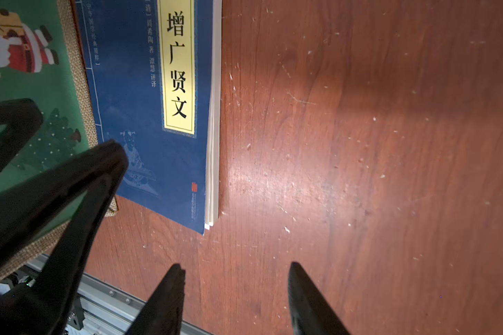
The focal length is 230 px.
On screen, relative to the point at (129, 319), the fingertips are higher.
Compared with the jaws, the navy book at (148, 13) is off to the left.
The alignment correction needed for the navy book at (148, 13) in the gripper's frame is 69 millimeters to the left and 94 millimeters up.
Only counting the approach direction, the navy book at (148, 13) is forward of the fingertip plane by 128 millimeters.
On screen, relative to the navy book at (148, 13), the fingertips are lower.
